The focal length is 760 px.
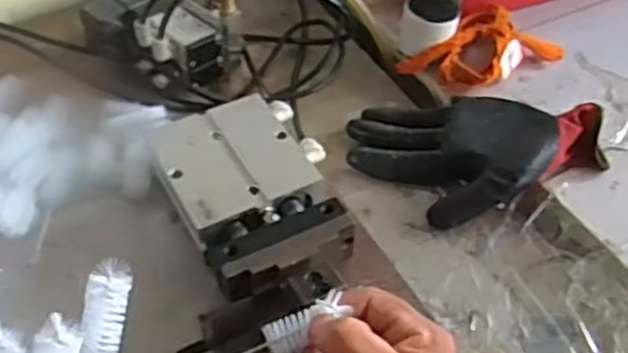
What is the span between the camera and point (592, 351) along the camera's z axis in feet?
1.639

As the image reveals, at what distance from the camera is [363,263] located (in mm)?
557

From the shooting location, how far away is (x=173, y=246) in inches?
22.82

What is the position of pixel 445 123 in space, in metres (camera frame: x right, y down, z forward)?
(0.113, -0.045, 0.637)

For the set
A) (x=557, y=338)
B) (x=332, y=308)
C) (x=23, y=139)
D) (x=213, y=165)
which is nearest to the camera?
(x=332, y=308)

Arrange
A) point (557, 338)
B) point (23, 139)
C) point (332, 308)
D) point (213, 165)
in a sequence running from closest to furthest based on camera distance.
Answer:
point (332, 308), point (557, 338), point (213, 165), point (23, 139)

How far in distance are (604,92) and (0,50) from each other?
1.892ft

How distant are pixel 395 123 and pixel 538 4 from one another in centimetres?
24.5

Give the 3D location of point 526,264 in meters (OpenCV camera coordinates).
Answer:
(0.159, 0.066, 0.554)

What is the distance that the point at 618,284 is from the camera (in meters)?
0.527

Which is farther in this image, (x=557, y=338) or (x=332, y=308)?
(x=557, y=338)

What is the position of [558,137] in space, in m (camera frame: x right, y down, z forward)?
(0.196, -0.031, 0.591)

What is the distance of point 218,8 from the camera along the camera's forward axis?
67.8 cm

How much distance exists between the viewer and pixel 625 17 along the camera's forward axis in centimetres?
77.5

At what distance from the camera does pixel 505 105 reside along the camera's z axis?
625 mm

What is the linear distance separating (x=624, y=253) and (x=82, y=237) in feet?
1.302

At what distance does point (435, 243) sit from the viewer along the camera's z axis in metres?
0.577

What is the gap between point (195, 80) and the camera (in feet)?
2.265

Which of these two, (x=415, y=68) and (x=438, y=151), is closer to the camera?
(x=438, y=151)

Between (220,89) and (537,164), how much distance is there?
0.303m

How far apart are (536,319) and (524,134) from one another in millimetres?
159

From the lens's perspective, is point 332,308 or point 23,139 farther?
point 23,139

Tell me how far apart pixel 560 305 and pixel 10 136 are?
0.441 metres
